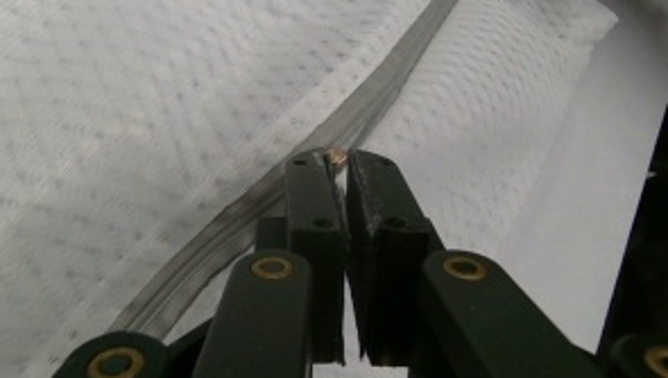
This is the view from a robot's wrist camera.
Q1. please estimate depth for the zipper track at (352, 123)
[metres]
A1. 0.163 m

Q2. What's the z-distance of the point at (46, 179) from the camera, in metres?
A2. 0.109 m

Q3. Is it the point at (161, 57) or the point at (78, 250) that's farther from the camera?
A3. The point at (161, 57)

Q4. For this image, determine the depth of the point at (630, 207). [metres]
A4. 0.266 m

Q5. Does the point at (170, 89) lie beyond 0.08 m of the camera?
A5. Yes

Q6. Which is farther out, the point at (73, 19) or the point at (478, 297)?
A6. The point at (73, 19)

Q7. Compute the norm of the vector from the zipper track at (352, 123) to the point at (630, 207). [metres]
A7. 0.180 m

